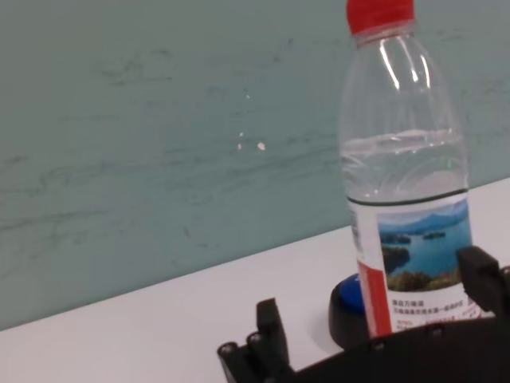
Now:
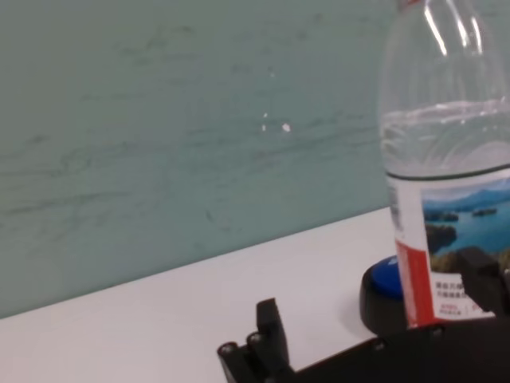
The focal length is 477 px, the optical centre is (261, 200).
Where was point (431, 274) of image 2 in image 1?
[388, 292]
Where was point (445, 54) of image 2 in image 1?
[398, 89]
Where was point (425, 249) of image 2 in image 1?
[382, 269]
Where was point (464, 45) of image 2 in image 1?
[415, 82]
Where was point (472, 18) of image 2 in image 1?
[422, 58]
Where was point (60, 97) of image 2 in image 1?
[38, 117]
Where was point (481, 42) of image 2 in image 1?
[430, 80]
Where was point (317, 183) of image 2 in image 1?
[292, 201]
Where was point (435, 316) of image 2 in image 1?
[393, 331]
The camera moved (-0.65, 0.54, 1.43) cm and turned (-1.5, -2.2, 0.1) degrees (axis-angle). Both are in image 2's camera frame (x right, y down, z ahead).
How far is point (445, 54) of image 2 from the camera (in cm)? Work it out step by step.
Match in image 1: (398, 89)
Lens distortion: small
Without the rotation = (398, 89) rotated by (1.5, 2.2, -0.1) degrees = (419, 74)
Parallax in x = 419 - 445 = -26 px
Pixels from centre = 419 - 261 = 158 px
Depth = (focal length * move right - pixels from centre * move ahead) / parallax = (477 * (-0.65) - 158 * 1.43) / (-26) = (-310.05 - 225.94) / (-26) = -535.99 / (-26) = 20.6 cm
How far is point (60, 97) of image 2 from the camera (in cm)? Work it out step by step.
Match in image 1: (38, 117)
Lens distortion: small
Without the rotation = (38, 117) rotated by (1.5, 2.2, -0.1) degrees = (59, 106)
Parallax in y = 106 - 97 = 9 px, too small to triangulate
Depth by eye ~ 45.2 cm
